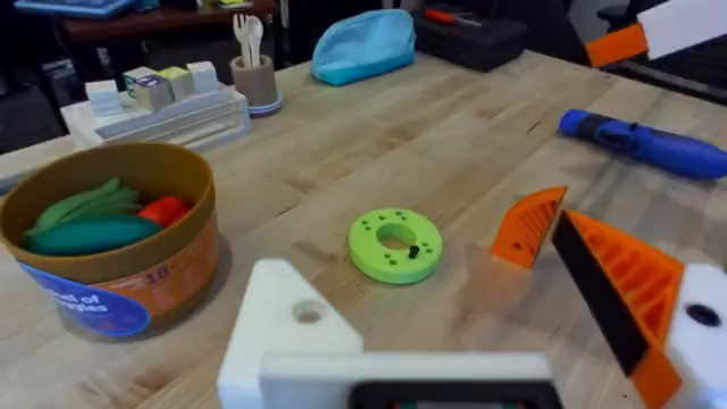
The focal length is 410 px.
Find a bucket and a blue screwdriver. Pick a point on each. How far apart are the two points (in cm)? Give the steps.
Bucket: pixel (108, 243), depth ≈ 26.3 cm
Blue screwdriver: pixel (646, 145), depth ≈ 53.8 cm
Offset across the image ≈ 54.3 cm
Depth offset = 53.8 − 26.3 = 27.5 cm
Distance = √(offset across the image² + depth offset²) = √(54.3² + 27.5²) = 60.9 cm
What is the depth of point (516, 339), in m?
0.332
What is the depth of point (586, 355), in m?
0.324
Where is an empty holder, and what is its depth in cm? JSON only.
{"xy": [170, 119], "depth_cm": 49.7}
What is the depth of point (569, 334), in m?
0.338
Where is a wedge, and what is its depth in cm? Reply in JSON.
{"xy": [531, 228], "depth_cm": 36.9}
